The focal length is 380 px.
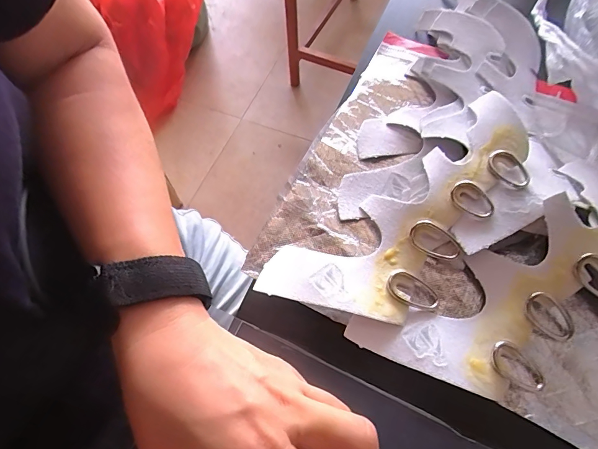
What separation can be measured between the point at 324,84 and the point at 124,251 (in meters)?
1.15

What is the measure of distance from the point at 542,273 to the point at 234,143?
108.5 cm

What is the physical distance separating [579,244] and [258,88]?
3.910ft

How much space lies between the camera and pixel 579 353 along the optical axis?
22.8 cm

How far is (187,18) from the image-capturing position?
3.806ft

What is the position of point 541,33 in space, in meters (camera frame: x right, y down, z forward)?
(0.202, -0.160, 0.319)

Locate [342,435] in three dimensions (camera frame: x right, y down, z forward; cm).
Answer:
(2.0, 9.7, 17.4)

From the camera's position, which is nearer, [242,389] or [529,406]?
[242,389]

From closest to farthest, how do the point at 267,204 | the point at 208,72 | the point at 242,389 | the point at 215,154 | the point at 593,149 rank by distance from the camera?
the point at 242,389
the point at 593,149
the point at 267,204
the point at 215,154
the point at 208,72

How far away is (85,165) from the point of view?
8.07 inches

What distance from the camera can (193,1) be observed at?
3.863ft

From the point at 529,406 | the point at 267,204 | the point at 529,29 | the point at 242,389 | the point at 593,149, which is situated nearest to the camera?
the point at 242,389

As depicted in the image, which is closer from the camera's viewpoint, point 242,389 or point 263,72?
point 242,389

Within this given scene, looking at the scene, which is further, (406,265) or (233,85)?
(233,85)

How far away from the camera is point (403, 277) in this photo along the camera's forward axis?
0.802 feet

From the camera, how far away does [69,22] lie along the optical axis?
0.21 metres

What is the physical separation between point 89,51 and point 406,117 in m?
0.22

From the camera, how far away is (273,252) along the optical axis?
0.26 m

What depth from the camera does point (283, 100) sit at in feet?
4.12

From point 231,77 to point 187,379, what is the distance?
4.488 feet

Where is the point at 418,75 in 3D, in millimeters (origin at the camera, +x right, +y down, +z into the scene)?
(99, -124, 316)

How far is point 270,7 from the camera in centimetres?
135.9
